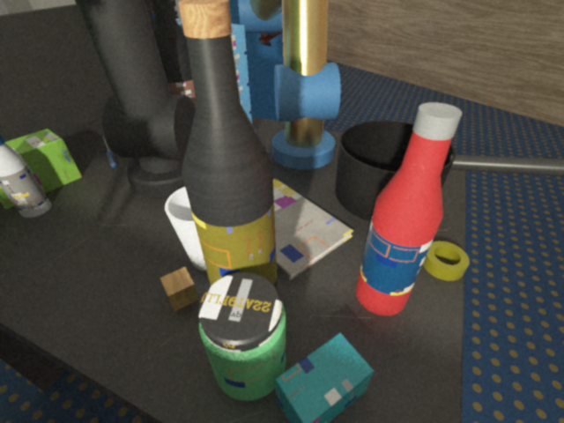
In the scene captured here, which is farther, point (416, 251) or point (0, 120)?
point (0, 120)

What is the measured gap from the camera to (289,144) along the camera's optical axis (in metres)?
0.601

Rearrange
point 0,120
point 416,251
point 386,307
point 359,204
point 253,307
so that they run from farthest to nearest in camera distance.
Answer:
point 0,120 → point 359,204 → point 386,307 → point 416,251 → point 253,307

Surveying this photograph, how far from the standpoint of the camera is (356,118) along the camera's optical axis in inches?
88.01

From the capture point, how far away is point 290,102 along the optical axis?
52.1 cm

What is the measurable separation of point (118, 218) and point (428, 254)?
1.518ft

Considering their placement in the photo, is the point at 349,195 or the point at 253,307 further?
the point at 349,195

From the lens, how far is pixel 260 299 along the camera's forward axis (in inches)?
9.91

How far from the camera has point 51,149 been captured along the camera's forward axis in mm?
529

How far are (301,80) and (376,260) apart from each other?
0.338 m

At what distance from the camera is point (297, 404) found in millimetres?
248

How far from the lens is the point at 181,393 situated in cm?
29.8

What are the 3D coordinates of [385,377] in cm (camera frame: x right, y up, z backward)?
(10.2, -16.4, -30.7)

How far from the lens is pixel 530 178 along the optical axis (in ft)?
5.362

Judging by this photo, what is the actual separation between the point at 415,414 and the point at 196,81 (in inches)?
13.12

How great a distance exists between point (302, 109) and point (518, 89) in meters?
2.438

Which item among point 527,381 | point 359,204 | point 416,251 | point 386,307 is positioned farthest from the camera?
point 527,381

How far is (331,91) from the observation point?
51.8 cm

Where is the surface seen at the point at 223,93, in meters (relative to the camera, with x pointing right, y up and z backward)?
(-0.040, 0.079, -0.209)

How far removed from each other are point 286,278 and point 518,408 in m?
0.868

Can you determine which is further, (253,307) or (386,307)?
(386,307)

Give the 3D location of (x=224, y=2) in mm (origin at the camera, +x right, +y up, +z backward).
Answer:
(-34, 123, -182)

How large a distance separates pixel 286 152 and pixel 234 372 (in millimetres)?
413
